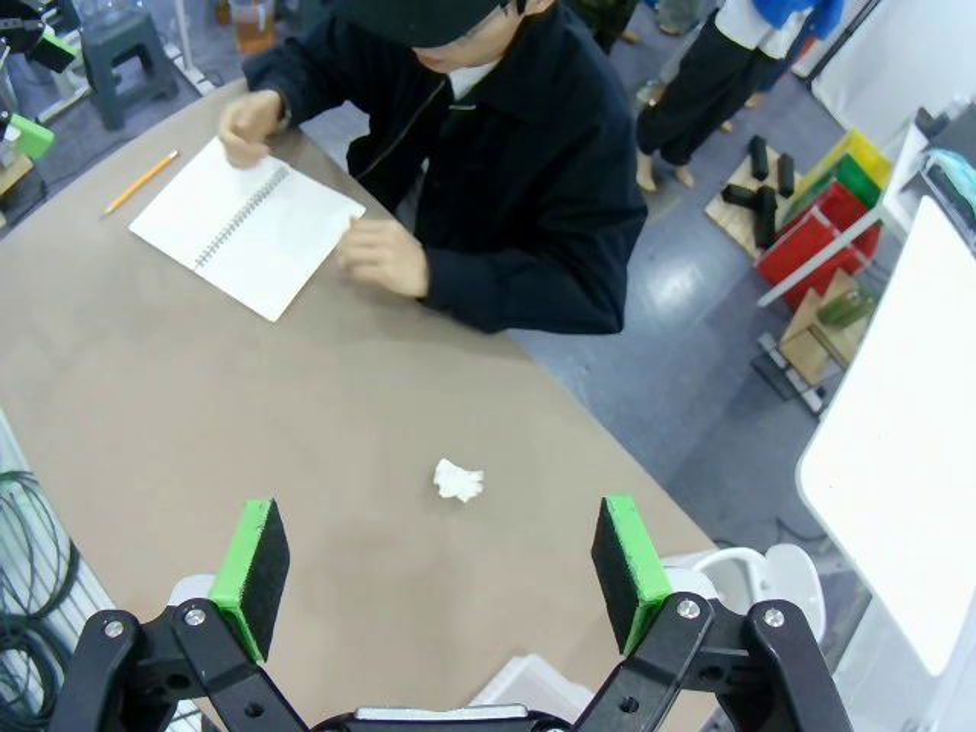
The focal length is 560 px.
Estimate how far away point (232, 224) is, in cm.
68.4
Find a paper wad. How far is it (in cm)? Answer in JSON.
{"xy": [458, 481], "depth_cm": 63.4}
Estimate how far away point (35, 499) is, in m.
0.614
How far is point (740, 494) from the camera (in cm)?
174.6
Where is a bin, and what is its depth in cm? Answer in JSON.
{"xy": [763, 572], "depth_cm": 53.5}
